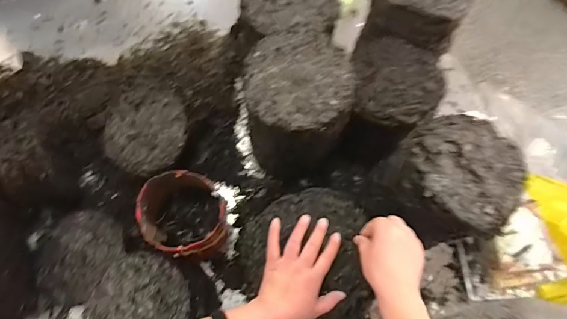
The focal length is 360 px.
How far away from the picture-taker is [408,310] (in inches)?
18.84

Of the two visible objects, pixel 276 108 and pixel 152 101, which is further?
pixel 152 101

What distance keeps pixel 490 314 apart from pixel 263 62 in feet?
4.543

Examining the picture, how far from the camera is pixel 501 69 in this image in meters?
1.809

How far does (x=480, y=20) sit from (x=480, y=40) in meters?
0.095

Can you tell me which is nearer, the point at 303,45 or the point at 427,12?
the point at 303,45

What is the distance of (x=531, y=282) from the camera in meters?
0.833

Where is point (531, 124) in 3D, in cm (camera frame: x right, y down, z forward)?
(103.0, -14.5, 155.1)

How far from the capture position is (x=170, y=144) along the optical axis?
81.0 centimetres

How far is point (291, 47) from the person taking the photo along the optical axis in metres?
0.652

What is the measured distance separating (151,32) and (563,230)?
120.8 cm

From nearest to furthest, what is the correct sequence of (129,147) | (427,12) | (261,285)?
(261,285), (427,12), (129,147)

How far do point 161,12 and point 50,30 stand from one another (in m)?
0.311

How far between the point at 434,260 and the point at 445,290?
69 mm

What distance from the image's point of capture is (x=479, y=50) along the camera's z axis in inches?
72.39

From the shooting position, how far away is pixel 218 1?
3.789ft

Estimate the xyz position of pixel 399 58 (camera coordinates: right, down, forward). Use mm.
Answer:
(241, -213, 766)

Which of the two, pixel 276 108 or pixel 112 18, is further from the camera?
pixel 112 18

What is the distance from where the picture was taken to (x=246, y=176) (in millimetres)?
907

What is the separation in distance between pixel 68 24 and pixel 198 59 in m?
0.392

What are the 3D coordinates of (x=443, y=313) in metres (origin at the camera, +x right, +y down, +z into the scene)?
(0.359, 0.347, 0.834)

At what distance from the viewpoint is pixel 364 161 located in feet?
3.025

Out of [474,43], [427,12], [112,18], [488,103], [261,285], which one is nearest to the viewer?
[261,285]
